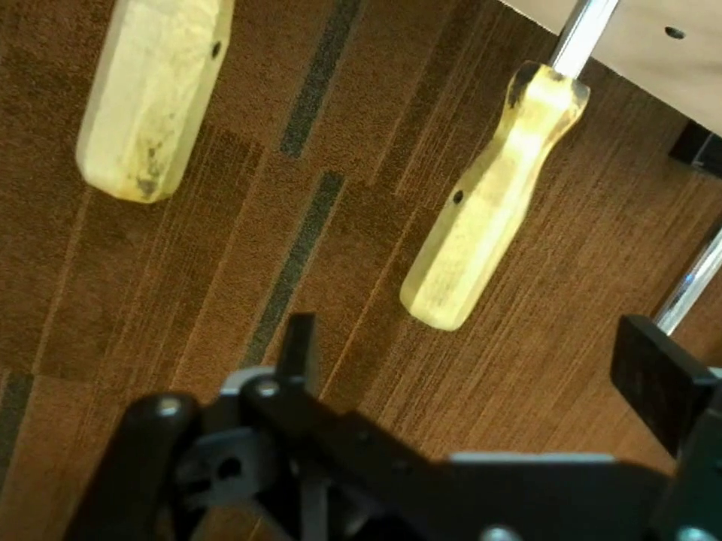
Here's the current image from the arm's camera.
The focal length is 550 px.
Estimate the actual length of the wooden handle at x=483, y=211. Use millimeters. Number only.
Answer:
122
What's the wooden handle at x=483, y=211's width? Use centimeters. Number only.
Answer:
3.3
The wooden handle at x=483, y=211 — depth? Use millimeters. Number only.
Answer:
244
